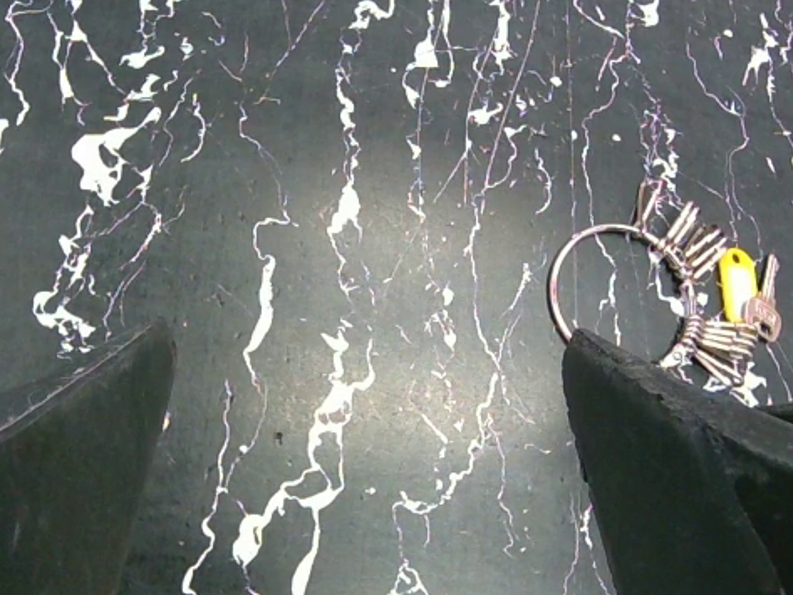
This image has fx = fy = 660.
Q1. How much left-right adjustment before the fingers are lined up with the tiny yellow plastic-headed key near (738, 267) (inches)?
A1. Right by 8.1 in.

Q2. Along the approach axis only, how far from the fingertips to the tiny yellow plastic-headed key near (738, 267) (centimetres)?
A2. 15.2 cm.

